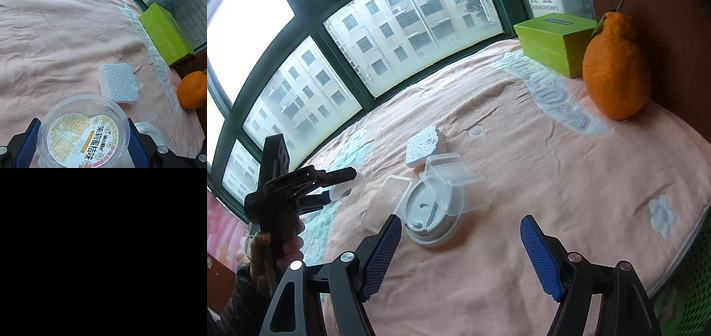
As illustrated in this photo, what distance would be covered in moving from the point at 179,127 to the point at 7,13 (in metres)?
0.450

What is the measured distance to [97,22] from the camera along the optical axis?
0.313 meters

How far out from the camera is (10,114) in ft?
0.430

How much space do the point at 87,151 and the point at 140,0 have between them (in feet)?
2.452

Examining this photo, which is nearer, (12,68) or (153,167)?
(153,167)

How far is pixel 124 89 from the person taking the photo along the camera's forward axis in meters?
0.226

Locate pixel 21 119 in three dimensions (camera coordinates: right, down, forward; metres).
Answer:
(-0.084, 0.037, 0.138)

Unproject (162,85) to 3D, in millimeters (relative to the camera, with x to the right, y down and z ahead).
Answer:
(157, 5, 382)

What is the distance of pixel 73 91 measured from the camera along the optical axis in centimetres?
19.7

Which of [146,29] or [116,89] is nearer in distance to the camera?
[116,89]

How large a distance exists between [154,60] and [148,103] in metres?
0.170

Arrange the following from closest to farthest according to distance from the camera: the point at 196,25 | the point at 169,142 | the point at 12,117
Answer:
the point at 12,117
the point at 169,142
the point at 196,25

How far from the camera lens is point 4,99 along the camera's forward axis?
0.436 ft

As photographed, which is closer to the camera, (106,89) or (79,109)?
(79,109)

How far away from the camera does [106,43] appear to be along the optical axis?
29.4cm

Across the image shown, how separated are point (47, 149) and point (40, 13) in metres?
0.216

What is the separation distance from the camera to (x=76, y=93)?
19.8 centimetres

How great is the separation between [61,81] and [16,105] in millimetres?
69

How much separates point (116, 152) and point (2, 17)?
0.223m

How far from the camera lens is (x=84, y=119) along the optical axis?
0.350 feet

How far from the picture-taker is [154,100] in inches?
12.67

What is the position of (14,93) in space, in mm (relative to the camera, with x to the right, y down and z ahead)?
(-95, 10, 143)

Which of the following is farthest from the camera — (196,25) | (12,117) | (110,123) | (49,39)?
(196,25)
